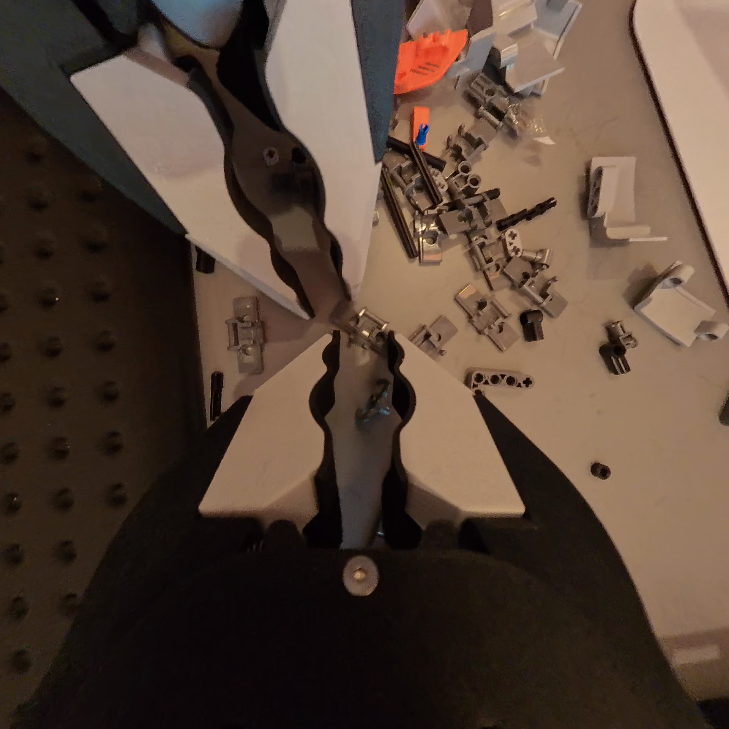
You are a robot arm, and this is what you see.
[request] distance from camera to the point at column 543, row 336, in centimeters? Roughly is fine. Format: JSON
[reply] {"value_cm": 16}
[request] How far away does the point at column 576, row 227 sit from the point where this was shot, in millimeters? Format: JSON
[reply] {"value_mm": 164}
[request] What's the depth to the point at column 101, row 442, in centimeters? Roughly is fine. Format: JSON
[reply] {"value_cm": 13}
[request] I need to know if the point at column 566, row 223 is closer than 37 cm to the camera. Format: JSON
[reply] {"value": true}
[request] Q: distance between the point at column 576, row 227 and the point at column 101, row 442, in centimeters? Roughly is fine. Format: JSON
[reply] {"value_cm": 25}
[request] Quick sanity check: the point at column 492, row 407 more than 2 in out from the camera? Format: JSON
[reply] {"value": true}
